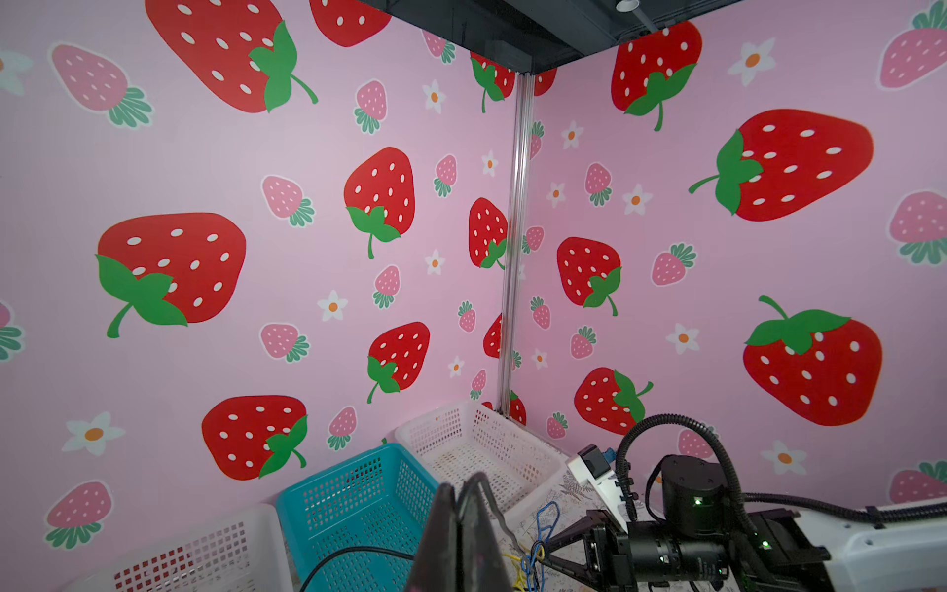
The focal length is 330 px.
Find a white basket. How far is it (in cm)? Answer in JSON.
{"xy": [461, 440], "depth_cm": 93.7}
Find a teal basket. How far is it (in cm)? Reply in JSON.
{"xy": [366, 502], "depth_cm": 72.6}
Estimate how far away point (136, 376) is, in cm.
51.3
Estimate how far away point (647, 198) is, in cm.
72.1
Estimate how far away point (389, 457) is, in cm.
75.4
